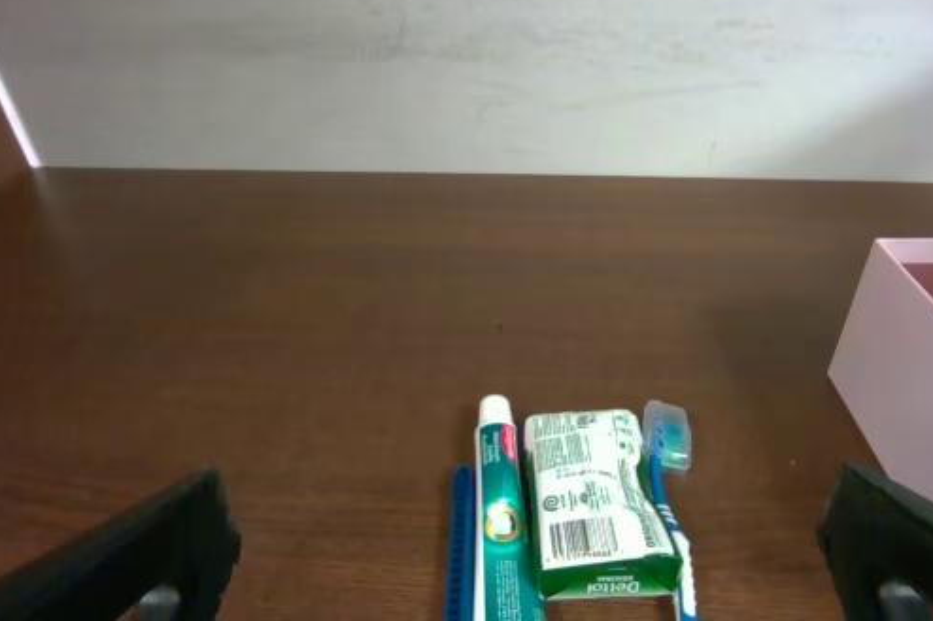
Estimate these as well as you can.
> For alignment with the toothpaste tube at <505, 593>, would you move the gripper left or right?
left
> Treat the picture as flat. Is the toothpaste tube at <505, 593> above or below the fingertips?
Below
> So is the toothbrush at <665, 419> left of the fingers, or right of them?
right
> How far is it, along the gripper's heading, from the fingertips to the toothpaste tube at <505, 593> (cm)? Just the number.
8.9
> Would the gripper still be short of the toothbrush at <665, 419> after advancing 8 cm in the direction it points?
Yes
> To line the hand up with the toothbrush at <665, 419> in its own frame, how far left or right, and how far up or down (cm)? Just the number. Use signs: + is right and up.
(6.9, -13.3)
